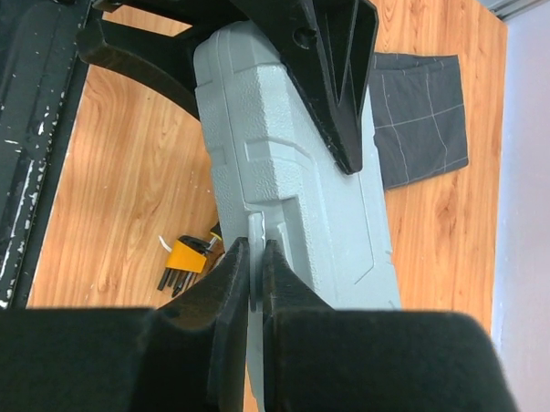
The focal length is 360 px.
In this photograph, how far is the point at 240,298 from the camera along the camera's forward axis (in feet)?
0.293

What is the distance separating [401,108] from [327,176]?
0.412 meters

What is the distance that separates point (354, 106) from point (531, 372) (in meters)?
0.657

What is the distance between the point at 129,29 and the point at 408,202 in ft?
1.600

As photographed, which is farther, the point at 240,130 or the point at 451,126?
the point at 451,126

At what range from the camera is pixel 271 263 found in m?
0.112

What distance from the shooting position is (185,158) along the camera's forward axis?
0.374 meters

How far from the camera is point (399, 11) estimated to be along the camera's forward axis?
1.840 feet

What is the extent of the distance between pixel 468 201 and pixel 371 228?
50.7cm

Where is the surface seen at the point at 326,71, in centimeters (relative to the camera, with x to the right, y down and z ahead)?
(2.1, -5.4, 14.2)

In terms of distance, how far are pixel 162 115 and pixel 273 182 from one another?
264 millimetres

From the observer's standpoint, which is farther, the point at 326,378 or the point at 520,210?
the point at 520,210

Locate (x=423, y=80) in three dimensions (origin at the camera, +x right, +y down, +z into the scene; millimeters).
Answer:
(231, -195, 545)

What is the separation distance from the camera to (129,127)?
0.347 meters

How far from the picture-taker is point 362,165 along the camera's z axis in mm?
181

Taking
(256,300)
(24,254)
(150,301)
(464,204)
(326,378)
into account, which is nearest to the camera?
(326,378)

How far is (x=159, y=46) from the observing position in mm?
147

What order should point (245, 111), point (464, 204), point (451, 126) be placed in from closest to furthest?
point (245, 111) < point (451, 126) < point (464, 204)

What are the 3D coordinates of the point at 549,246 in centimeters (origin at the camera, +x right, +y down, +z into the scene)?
(47.0, 6.9, 60.3)

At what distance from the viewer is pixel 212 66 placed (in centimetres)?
14.8

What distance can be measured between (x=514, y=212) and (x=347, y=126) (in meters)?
0.648

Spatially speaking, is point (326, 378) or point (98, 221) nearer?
point (326, 378)

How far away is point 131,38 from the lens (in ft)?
0.454
